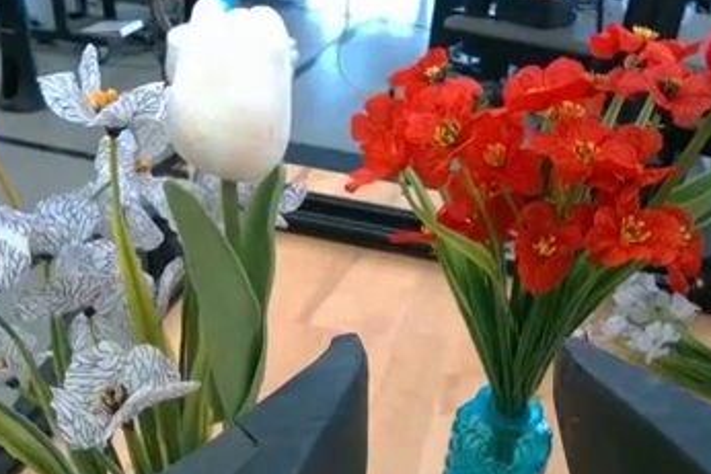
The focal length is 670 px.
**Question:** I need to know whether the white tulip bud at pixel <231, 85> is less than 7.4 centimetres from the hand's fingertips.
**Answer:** no

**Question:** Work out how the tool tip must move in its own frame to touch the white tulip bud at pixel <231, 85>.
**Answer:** left: 5.6 centimetres / up: 4.0 centimetres / forward: 8.3 centimetres

